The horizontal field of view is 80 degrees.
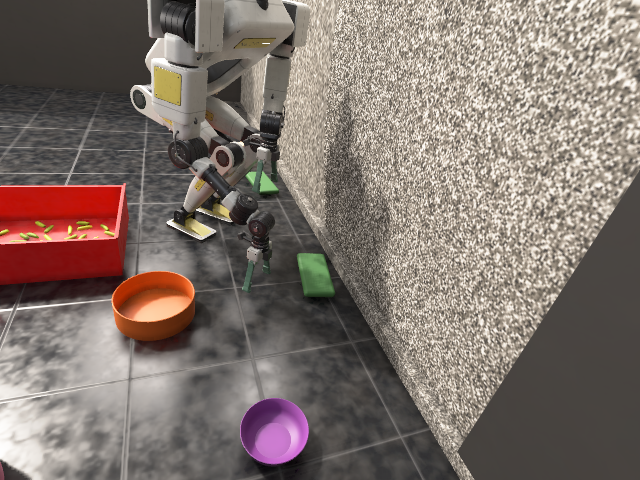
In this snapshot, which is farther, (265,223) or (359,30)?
(359,30)

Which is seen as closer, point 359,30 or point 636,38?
point 636,38

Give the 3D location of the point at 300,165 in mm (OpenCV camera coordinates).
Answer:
(-114, -437, 2230)

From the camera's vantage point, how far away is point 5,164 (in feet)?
6.75

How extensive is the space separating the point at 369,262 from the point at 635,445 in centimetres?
97.6

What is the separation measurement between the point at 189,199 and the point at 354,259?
0.76 meters

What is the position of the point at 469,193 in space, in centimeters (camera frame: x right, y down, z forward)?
(38.7, -12.0, 98.5)

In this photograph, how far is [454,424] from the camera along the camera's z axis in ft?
3.58

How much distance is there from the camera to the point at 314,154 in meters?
2.01

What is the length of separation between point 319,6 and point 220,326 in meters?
1.55

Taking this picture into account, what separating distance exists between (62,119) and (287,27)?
7.125 feet

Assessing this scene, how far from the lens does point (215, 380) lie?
115.7cm

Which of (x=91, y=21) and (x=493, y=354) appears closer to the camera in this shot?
(x=493, y=354)

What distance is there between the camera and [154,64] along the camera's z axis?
1.17 m

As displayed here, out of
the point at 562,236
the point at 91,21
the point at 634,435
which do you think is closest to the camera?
the point at 634,435

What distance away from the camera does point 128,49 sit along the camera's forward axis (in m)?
3.32

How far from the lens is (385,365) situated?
1.31 meters

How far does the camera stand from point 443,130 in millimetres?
1064

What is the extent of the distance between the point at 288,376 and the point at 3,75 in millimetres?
3633

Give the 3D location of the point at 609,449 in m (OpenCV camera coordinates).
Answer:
(0.500, 0.362, 0.657)

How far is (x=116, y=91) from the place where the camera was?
11.364ft

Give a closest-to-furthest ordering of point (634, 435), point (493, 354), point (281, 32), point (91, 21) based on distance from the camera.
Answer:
point (634, 435)
point (493, 354)
point (281, 32)
point (91, 21)

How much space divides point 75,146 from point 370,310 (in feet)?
7.02
